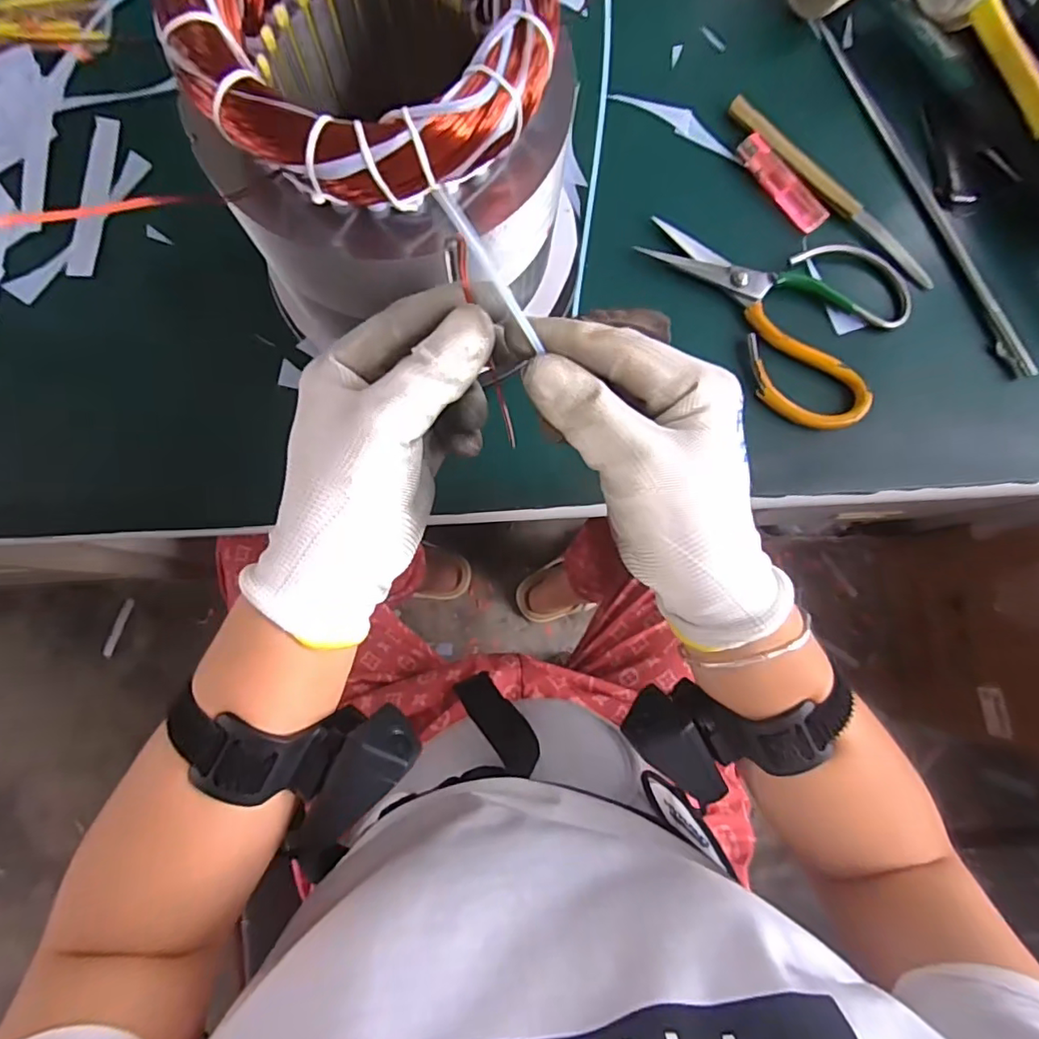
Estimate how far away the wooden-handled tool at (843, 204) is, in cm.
39.7
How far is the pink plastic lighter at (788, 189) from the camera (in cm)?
39.5
